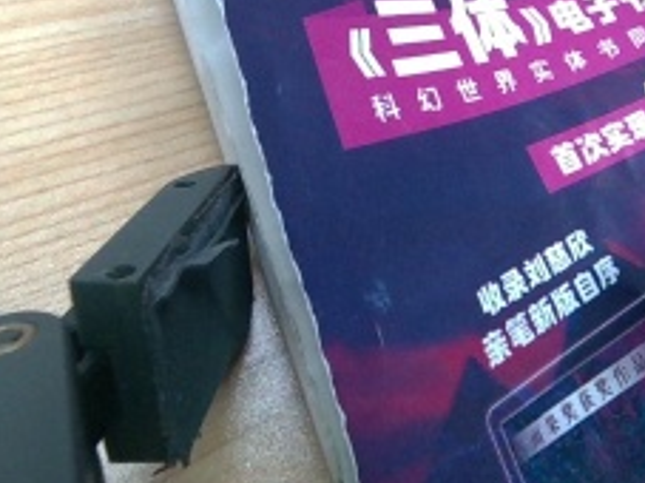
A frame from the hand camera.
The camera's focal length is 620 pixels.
### Tell me the distance from the viewpoint to the point at (308, 348). (Unit: centimeters) Format: JSON
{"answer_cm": 8.8}

### Tell me the distance from the viewpoint to the point at (456, 200). (Unit: centimeters) Format: JSON
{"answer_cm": 10.0}

### Tell me the distance from the viewpoint to the point at (245, 132). (Unit: centimeters) Format: JSON
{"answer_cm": 9.6}

### Tell me the distance from the viewpoint to the point at (265, 146). (Unit: centimeters) Format: JSON
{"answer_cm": 9.1}

### Tell me the distance from the viewpoint to the point at (259, 294). (Unit: centimeters) Format: JSON
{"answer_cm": 10.0}

### Tell me the distance from the viewpoint to the point at (399, 32). (Unit: centimeters) Format: JSON
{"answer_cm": 11.0}

### distance camera the point at (140, 251)
(Unit: centimeters) Format: JSON
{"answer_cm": 7.4}

